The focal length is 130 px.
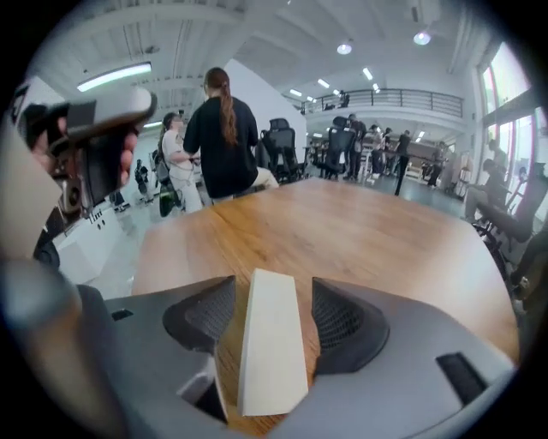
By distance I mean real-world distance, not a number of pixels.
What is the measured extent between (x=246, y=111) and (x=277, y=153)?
120.4cm

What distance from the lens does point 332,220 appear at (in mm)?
348

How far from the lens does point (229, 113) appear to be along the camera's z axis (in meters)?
0.625

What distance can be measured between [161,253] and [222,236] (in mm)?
165

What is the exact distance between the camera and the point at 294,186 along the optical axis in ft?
2.291

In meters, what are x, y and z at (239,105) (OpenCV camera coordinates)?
(-0.228, -0.712, 0.661)

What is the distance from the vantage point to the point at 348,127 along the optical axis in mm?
1495

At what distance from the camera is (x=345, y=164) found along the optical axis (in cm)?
182.8

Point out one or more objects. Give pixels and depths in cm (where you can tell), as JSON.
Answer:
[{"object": "block", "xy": [272, 343]}, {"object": "table", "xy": [360, 231], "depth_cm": 29.5}]

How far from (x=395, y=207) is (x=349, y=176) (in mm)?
2983

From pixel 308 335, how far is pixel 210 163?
0.935 metres

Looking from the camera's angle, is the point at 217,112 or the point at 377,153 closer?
the point at 217,112

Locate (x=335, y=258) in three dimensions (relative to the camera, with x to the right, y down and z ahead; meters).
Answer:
(0.115, 0.079, 0.226)

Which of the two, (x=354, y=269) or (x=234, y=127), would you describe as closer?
(x=354, y=269)

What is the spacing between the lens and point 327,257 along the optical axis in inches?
9.04

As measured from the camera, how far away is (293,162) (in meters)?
1.827

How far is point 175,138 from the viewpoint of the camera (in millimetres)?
1046

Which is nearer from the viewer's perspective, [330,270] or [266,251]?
[330,270]
